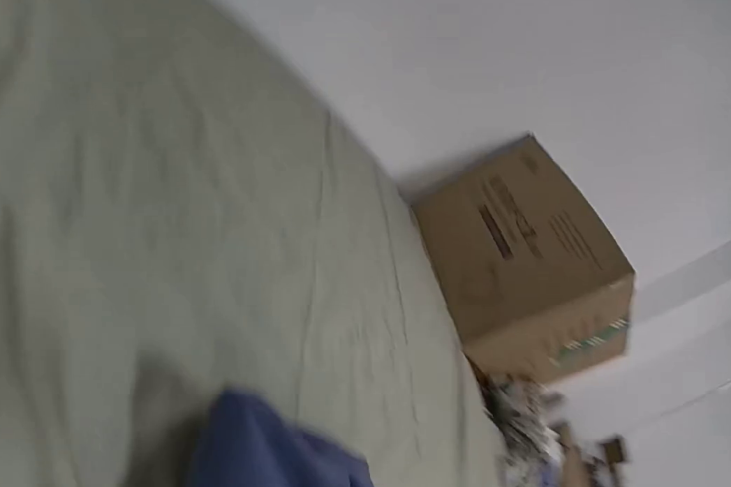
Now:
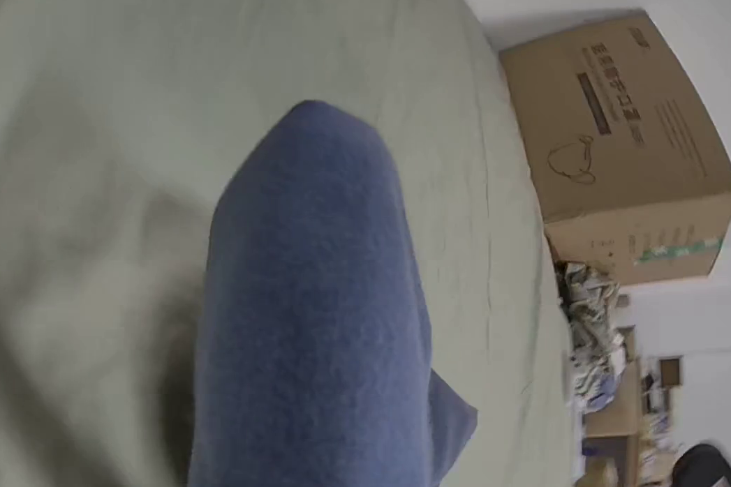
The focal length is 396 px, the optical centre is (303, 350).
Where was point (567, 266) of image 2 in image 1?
[491, 379]
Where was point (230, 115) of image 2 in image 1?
[220, 305]
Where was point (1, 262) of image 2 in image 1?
[96, 402]
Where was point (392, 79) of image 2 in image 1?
[322, 255]
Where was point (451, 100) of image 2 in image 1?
[369, 260]
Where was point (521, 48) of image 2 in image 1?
[431, 197]
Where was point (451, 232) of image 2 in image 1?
[376, 371]
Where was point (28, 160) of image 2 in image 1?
[107, 336]
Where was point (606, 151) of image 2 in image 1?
[510, 271]
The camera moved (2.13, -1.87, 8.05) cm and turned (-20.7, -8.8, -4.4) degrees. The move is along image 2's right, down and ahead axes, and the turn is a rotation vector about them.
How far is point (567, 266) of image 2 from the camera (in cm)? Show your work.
Match in image 1: (491, 379)
Lens distortion: too large to triangulate
Depth by eye ≈ 88.9 cm
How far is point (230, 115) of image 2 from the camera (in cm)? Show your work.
Match in image 1: (220, 305)
Lens distortion: too large to triangulate
Depth by eye ≈ 15.4 cm
